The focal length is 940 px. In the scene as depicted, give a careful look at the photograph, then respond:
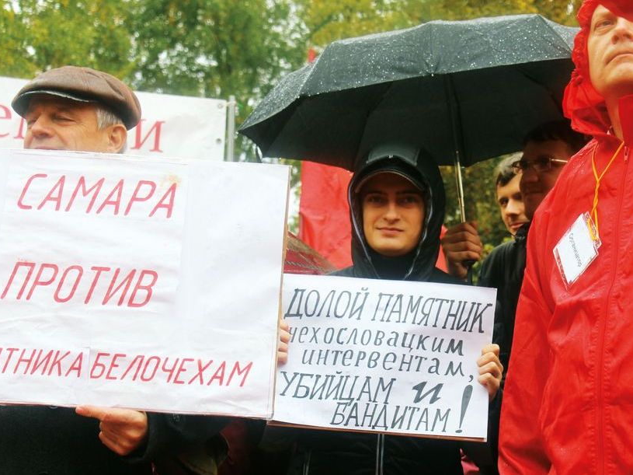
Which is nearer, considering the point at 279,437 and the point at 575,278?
the point at 575,278

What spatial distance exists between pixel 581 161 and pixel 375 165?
99 cm

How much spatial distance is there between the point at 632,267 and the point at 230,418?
1.31 metres

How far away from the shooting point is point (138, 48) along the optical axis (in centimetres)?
2272

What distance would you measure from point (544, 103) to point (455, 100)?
1.26ft

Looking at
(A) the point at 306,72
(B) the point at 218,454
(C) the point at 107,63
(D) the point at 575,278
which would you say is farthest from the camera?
(C) the point at 107,63

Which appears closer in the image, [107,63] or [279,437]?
[279,437]

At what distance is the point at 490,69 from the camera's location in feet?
12.8

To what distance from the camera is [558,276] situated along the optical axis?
8.51ft

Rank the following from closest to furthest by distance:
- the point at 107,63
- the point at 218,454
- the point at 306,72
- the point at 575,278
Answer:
1. the point at 575,278
2. the point at 218,454
3. the point at 306,72
4. the point at 107,63

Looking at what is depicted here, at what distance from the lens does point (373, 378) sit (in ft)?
10.1

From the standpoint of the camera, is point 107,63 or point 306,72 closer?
point 306,72

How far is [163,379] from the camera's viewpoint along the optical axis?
254 cm

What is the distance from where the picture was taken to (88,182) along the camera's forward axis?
8.77ft

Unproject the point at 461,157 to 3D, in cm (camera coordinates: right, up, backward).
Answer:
(67, 37, -432)

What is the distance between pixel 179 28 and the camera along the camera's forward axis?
22773 mm

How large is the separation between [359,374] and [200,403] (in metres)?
0.73

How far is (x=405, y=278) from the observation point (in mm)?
3430

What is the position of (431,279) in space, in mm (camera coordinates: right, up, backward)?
(423, -154, -3435)

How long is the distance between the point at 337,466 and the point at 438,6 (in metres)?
9.72

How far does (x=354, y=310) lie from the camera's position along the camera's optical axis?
3175 mm

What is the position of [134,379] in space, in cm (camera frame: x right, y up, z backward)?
(-49, -38, -254)

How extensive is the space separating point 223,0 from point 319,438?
19.9 m
